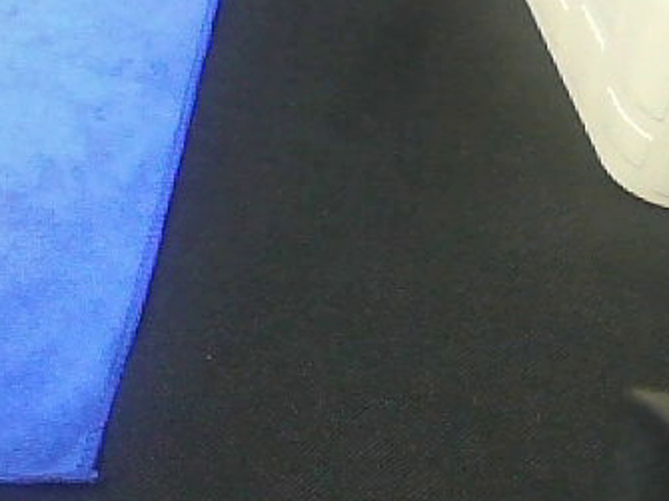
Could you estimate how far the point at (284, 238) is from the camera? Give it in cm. approximately 44.5 cm
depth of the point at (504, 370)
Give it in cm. approximately 41.4 cm
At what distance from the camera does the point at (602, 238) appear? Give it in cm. approximately 45.9 cm
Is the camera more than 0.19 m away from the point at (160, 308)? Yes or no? yes
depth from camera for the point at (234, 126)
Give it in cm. approximately 48.3 cm
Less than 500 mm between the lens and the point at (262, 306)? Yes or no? yes
